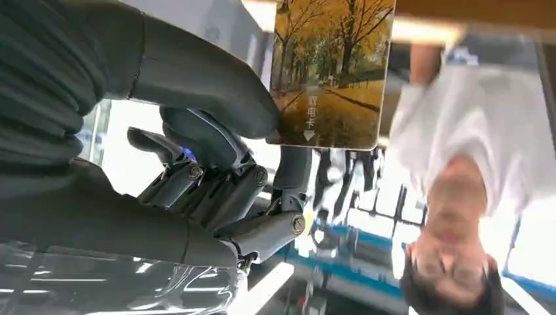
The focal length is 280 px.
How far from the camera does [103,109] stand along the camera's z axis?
2.933 m

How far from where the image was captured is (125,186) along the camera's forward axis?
3.369 meters

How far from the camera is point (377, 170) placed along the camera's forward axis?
4.257 metres

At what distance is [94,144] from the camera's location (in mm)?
2958

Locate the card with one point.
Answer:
(331, 73)

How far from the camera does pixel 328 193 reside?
6.132 feet

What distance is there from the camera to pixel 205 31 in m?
1.355
